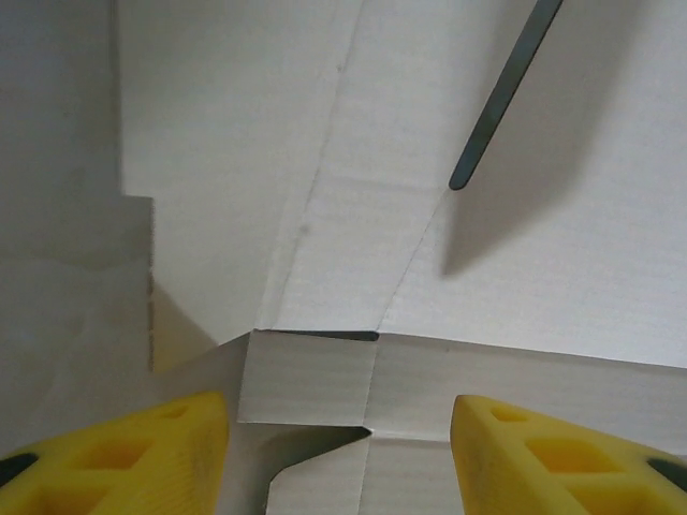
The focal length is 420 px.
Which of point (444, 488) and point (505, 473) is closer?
point (505, 473)

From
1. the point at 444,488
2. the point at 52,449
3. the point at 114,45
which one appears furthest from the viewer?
the point at 444,488

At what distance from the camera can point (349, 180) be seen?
4.46 inches

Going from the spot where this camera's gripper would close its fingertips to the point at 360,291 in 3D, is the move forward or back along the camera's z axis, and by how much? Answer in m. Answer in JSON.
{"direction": "forward", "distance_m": 0.021}

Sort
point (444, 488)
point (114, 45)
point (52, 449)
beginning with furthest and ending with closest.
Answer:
point (444, 488) > point (114, 45) > point (52, 449)

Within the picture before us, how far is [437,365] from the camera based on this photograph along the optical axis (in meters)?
0.120

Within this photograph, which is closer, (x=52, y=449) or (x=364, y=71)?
(x=52, y=449)

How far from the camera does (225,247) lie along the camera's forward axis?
4.30 inches

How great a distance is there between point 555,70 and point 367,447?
118 mm

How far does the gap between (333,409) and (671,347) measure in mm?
111

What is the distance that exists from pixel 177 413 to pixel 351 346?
4.9 centimetres

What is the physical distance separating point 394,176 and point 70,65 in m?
0.085

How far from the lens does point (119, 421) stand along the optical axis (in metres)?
0.076

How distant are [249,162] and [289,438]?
0.075 metres

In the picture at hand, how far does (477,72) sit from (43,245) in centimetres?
12.1

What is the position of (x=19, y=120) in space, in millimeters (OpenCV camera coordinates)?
(-76, -34, 100)

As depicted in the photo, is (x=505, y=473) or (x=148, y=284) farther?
(x=148, y=284)

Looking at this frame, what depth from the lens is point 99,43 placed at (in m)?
0.103

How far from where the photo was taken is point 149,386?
0.108m

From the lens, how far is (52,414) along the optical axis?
0.104 m

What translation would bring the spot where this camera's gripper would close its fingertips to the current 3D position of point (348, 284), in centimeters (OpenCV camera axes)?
(0.2, -2.8, 2.1)

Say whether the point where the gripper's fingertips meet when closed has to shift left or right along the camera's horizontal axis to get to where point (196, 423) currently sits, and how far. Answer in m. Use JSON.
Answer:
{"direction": "left", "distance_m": 0.026}

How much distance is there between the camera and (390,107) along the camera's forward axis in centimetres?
11.4

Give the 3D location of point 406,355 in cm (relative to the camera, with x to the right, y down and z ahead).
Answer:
(2.0, 2.6, 11.8)

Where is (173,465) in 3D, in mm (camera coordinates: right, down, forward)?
(-26, 32, 66)

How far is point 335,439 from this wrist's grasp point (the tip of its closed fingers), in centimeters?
2.9

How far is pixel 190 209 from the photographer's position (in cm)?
10.7
